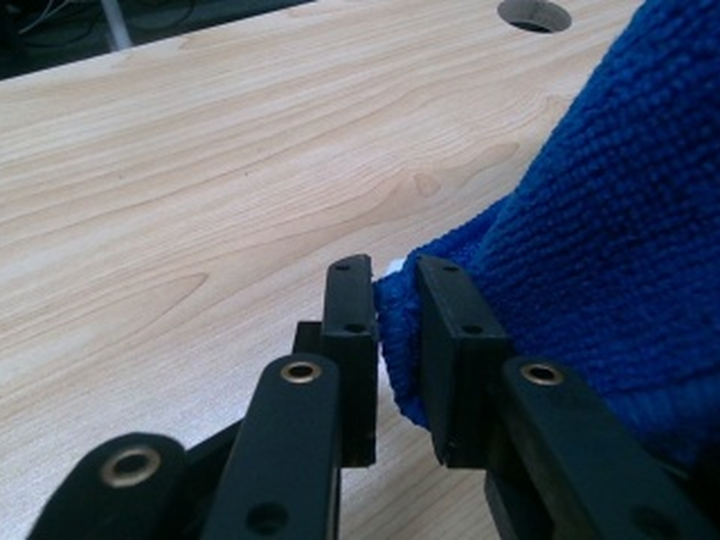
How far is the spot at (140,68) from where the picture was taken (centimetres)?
The depth is 27 centimetres.
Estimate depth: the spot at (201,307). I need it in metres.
Looks like 0.18 metres.
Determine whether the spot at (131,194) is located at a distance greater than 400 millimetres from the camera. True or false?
false
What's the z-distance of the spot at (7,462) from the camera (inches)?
Maybe 6 inches.
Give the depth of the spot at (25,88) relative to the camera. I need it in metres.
The camera is 0.25 metres from the spot at (25,88).
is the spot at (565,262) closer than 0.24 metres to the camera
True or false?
true
